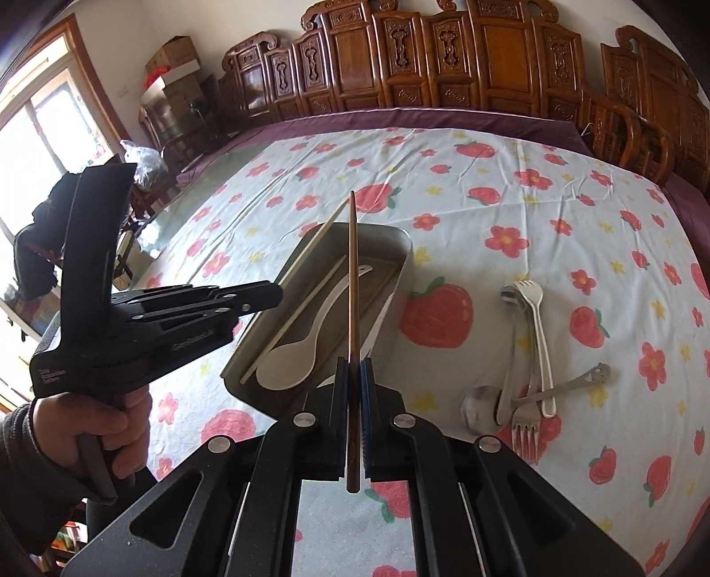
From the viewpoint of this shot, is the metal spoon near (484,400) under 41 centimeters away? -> yes
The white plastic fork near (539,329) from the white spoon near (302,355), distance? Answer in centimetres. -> about 22.7 centimeters
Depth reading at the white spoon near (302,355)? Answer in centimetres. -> about 25.1 centimeters
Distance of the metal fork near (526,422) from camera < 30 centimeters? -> yes
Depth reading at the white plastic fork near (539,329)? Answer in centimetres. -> about 21.2 centimeters
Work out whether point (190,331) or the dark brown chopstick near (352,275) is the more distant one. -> the dark brown chopstick near (352,275)
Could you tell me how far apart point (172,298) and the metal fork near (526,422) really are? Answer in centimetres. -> about 29.0 centimeters
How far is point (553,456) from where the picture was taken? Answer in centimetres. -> about 15.1 centimeters
